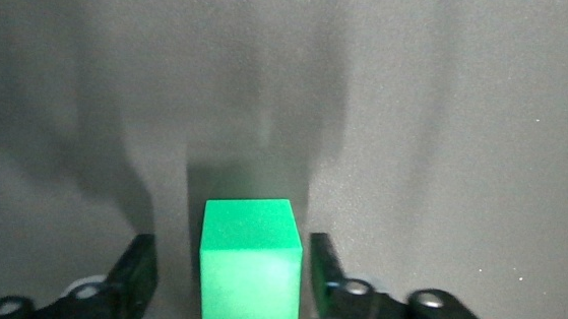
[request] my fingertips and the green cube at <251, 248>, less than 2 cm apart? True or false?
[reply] False
